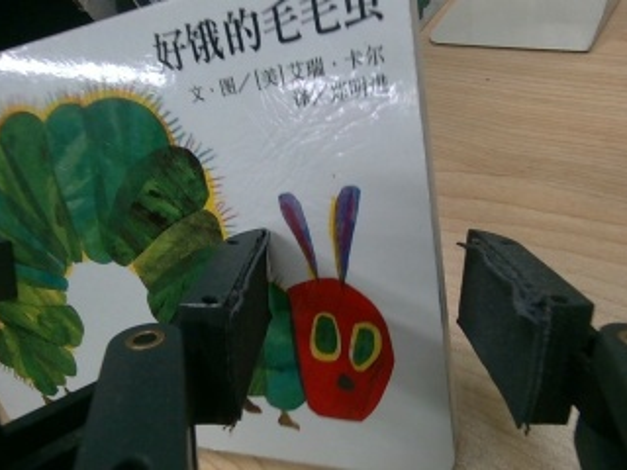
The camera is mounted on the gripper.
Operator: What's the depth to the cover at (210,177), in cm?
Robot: Approx. 9.7 centimeters.
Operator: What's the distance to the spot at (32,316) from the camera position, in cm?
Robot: Approx. 15.1 centimeters.
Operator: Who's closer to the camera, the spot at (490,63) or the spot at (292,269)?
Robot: The spot at (292,269).
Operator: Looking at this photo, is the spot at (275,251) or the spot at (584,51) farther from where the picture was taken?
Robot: The spot at (584,51).
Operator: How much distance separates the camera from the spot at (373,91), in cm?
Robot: Approx. 8.1 centimeters.
